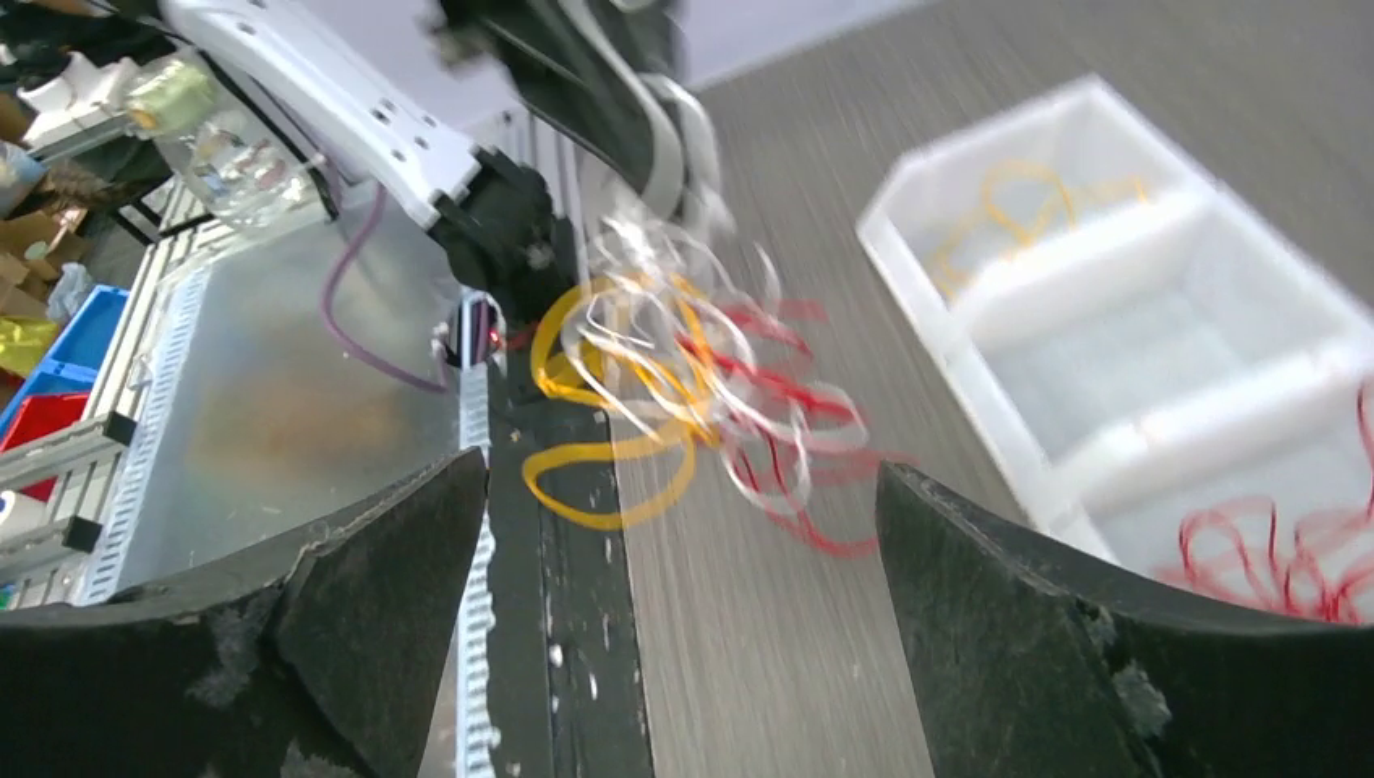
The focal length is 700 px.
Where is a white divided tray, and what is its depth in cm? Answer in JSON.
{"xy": [1152, 347], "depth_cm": 44.2}
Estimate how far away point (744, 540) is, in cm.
46.1
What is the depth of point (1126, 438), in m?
0.344
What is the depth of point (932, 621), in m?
0.115
